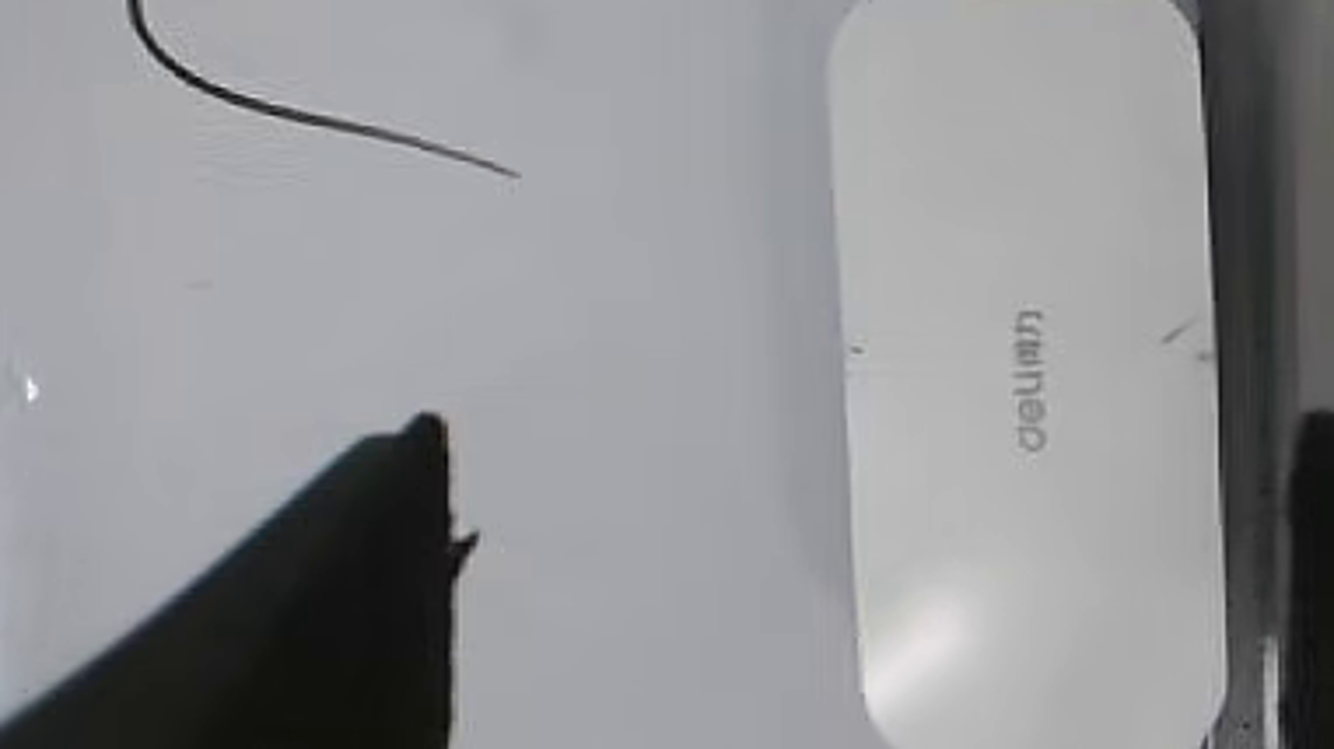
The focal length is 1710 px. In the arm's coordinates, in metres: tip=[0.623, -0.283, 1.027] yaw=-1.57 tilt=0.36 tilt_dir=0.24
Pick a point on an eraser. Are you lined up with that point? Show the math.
Eraser: pixel (1020, 369)
Where the gripper would land: (929, 255)
Offset right in the picture ≈ 0.015 m
Offset up in the picture ≈ -0.019 m
Picture right, in the arm's axes = (cos(yaw), sin(yaw)) = (cos(-1.57), sin(-1.57)) = (0.001, -1.000)
Picture up, in the arm's axes = (-sin(yaw), cos(yaw)) = (1.000, 0.001)
Move = offset right × picture right + offset up × picture up = 0.015 × (0.001, -1.000) + (-0.019) × (1.000, 0.001) = (-0.019, -0.015) m
Goal = tip + move = (0.623, -0.283) + (-0.019, -0.015) = (0.604, -0.298) m
Distance to move = √((-0.019)² + (-0.015)²) = 0.024 m
Lined up (within 0.02 m)? 0.024 ≥ 0.02, so no
